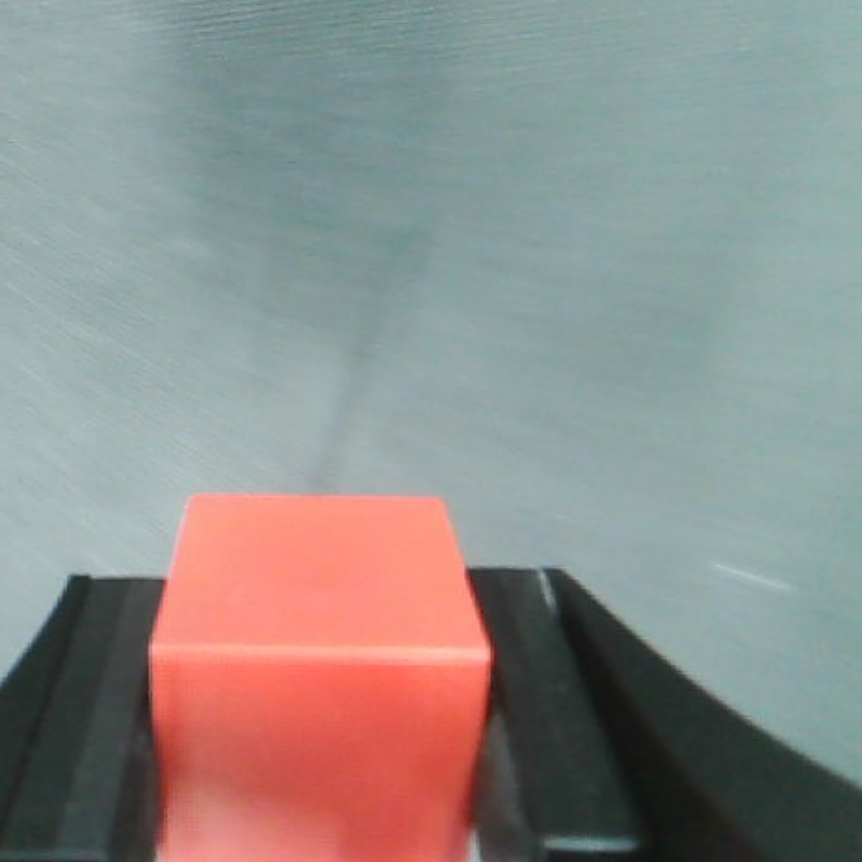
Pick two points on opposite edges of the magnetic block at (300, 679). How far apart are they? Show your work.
Real span ≈ 3.3 cm
Edges: (151, 679), (487, 679)
Span in pixels = 487 - 151 = 336 px
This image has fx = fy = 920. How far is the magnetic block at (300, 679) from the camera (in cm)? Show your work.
Depth = focal length · real span / span in pixels = 920 · 3.3 / 336 = 9.0 cm
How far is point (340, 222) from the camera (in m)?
0.213
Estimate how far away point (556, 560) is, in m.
0.224
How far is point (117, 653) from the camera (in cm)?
9.5
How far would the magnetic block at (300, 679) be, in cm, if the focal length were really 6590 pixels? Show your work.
Depth = focal length · real span / span in pixels = 6590 · 3.3 / 336 = 64.7 cm
